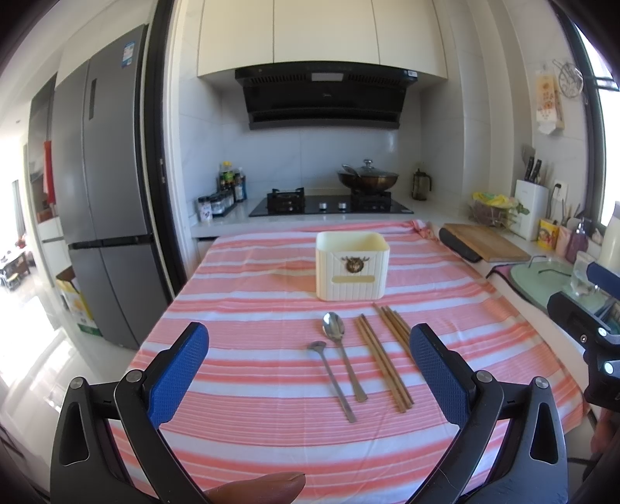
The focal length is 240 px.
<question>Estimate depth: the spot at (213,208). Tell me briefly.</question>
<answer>Depth: 103.0 cm.</answer>
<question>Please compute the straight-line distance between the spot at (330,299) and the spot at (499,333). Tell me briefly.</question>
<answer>It comes to 40.1 cm.</answer>
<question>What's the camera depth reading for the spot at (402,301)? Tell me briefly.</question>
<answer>51.7 cm, roughly.</answer>
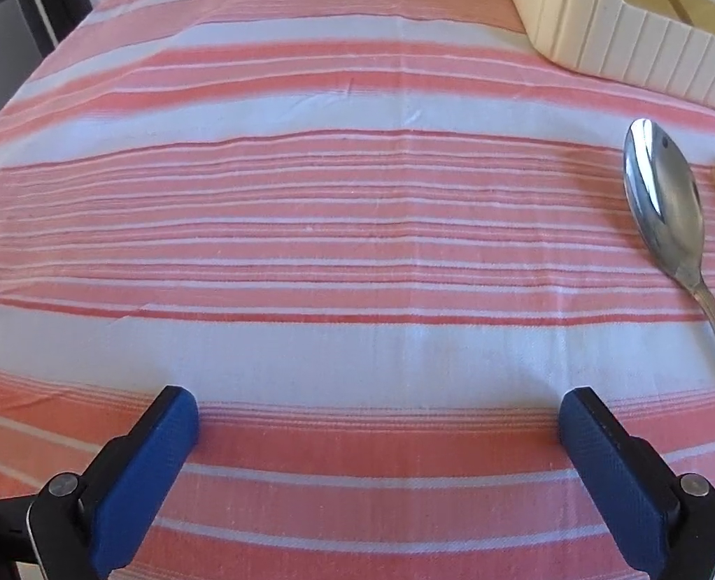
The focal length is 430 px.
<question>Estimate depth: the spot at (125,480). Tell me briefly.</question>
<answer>Depth: 7.1 cm.</answer>
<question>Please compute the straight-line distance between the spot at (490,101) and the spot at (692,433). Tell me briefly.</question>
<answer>It comes to 15.3 cm.</answer>
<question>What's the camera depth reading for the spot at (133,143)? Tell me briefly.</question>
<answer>16.9 cm, roughly.</answer>
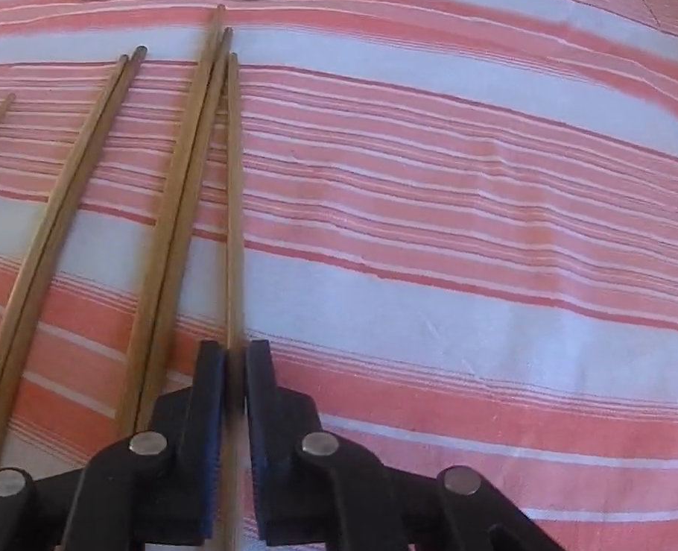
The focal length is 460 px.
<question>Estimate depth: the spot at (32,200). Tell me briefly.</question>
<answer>Depth: 14.7 cm.</answer>
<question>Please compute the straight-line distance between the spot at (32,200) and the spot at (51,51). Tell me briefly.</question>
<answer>It comes to 10.6 cm.</answer>
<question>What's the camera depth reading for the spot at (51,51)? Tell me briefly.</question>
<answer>18.7 cm, roughly.</answer>
